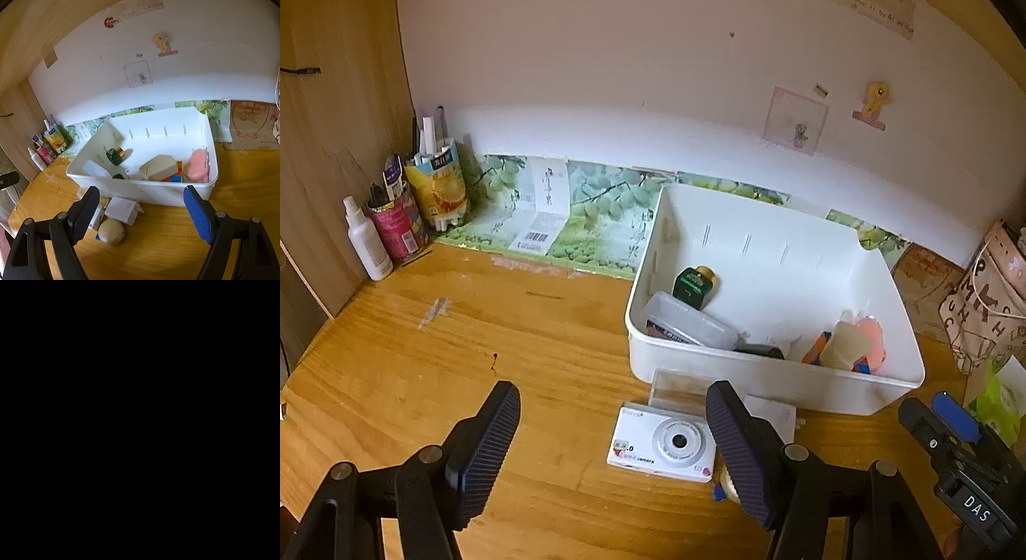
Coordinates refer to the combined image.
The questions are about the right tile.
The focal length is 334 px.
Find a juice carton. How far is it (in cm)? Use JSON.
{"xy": [439, 191], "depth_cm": 41.7}
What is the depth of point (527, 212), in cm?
50.3
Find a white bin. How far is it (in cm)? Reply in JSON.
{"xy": [772, 378], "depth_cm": 24.9}
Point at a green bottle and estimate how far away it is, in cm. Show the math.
Position in the image: (694, 283)
Edge pixels: (678, 275), (710, 293)
Apparent size = √((710 - 678)² + (293 - 275)²) = 37 px
Actual size ≈ 4.0 cm
Distance = focal length × actual size / apparent size = 334 × 4.0 / 37 = 36.1 cm
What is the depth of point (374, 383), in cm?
29.9
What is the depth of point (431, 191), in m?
0.41
